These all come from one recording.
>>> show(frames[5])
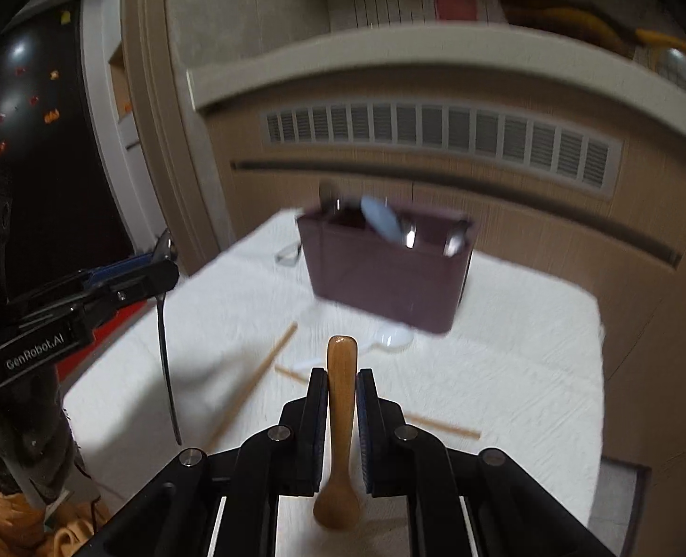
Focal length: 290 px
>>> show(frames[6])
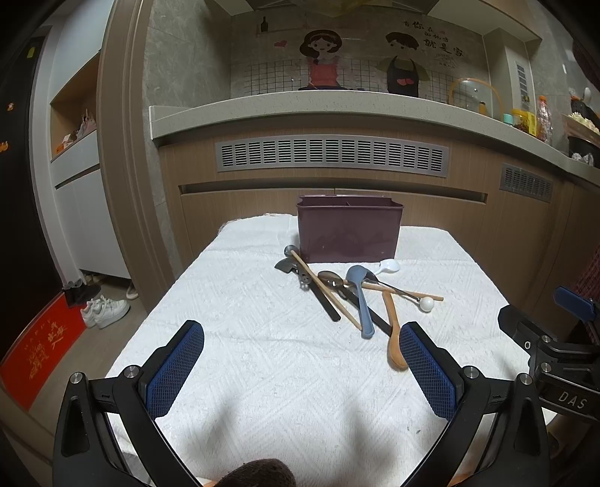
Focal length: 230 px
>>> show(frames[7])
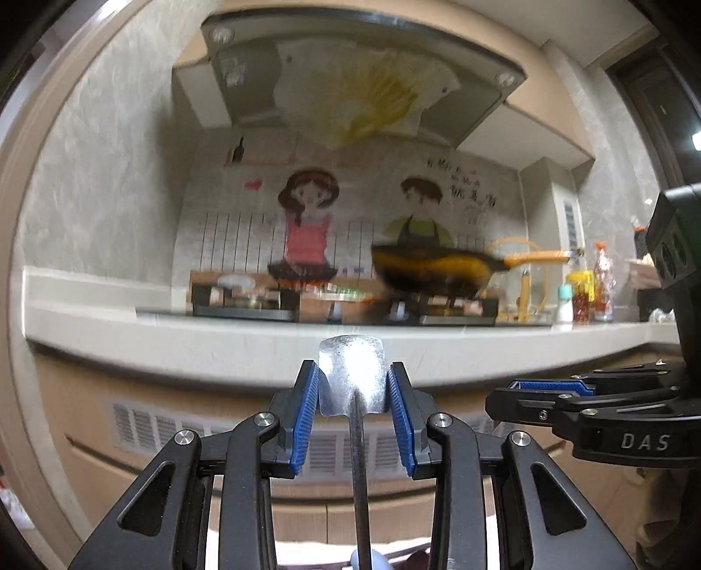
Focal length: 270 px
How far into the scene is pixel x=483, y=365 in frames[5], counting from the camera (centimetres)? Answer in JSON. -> {"value_cm": 25.9}
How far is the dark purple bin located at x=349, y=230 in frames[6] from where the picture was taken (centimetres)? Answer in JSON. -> {"value_cm": 38.9}
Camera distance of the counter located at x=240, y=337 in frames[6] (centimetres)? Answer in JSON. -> {"value_cm": 26.6}
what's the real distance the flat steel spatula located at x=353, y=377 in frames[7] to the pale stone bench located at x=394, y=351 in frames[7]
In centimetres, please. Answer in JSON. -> {"value_cm": 14.0}
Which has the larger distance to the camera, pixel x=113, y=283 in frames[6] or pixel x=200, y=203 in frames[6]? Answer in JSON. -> {"value": "pixel x=113, y=283 in frames[6]"}
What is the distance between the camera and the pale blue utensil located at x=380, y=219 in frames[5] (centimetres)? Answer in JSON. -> {"value_cm": 29.4}
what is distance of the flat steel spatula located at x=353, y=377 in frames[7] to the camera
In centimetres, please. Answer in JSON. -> {"value_cm": 12.0}
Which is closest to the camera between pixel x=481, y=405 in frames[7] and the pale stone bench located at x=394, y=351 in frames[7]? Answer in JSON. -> {"value": "pale stone bench located at x=394, y=351 in frames[7]"}
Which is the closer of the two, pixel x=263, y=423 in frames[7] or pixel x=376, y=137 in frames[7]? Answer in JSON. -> {"value": "pixel x=263, y=423 in frames[7]"}
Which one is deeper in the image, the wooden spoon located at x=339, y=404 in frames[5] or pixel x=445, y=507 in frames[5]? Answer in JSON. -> {"value": "wooden spoon located at x=339, y=404 in frames[5]"}
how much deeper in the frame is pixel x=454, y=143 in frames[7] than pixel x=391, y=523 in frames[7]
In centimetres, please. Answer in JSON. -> {"value_cm": 62.9}
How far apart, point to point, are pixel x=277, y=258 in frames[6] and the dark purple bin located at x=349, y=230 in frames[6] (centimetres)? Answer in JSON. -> {"value_cm": 14.4}
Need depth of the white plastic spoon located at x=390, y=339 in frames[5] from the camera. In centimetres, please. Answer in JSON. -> {"value_cm": 30.2}
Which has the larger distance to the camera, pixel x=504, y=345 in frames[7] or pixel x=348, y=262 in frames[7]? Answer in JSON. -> {"value": "pixel x=348, y=262 in frames[7]"}
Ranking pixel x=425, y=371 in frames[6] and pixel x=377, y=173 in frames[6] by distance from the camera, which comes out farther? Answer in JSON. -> {"value": "pixel x=377, y=173 in frames[6]"}
